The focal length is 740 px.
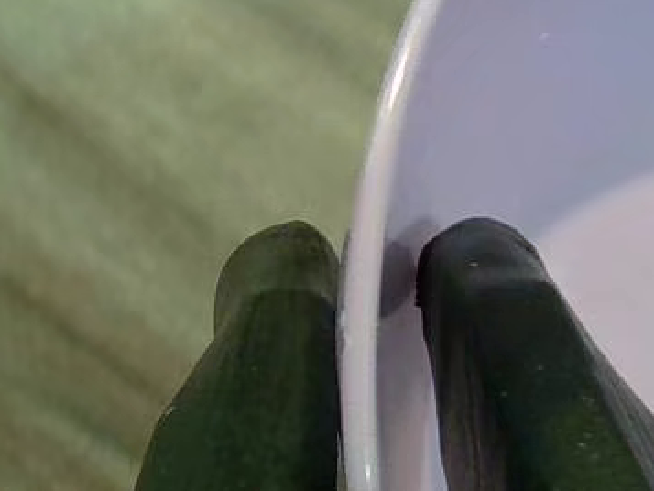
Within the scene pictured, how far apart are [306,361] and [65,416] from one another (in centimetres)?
7.3

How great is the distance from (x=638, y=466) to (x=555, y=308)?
0.057ft

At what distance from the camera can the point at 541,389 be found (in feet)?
0.21

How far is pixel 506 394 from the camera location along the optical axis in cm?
6.4

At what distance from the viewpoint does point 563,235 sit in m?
0.12

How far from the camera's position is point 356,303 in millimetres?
75

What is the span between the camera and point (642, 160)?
130 millimetres

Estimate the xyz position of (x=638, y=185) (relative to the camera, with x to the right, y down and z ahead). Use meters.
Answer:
(0.055, -0.011, 0.131)

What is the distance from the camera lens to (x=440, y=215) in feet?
0.33

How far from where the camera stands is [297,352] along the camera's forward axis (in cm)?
6.8

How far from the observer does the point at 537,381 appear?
0.06m

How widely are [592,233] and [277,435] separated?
8.4 centimetres

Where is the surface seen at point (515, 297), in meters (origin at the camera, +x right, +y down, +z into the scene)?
(0.019, 0.005, 0.074)

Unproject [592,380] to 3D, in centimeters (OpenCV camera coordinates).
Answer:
(2.3, 1.2, 6.5)

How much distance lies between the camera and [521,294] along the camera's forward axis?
7.5 cm

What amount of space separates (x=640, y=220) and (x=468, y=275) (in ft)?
0.21
